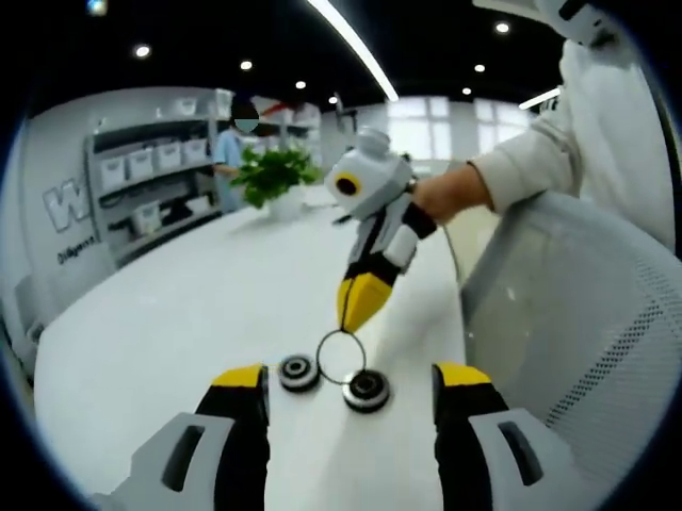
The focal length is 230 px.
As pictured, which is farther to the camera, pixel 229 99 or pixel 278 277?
pixel 229 99

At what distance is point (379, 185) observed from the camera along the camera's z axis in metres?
0.20

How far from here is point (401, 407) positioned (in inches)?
6.72

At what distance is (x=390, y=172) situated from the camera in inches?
7.66

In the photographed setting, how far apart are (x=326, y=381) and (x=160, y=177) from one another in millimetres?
2405

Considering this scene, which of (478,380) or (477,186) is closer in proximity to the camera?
(478,380)

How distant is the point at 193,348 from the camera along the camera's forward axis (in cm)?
25.2

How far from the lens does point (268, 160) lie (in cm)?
75.8

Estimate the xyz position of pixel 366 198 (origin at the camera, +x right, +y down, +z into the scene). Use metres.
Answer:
(0.021, -0.063, 0.220)

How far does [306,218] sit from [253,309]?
555 mm

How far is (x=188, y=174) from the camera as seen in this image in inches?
81.02

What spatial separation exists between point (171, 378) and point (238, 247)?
1.602 ft

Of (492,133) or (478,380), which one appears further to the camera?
(492,133)

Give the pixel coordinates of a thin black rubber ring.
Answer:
(318,355)

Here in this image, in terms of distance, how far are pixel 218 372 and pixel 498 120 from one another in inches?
219.83

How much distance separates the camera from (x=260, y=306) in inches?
13.55

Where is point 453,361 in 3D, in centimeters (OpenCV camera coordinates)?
(11.7, 10.9, 20.8)

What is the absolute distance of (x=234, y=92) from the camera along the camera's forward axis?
8.035ft
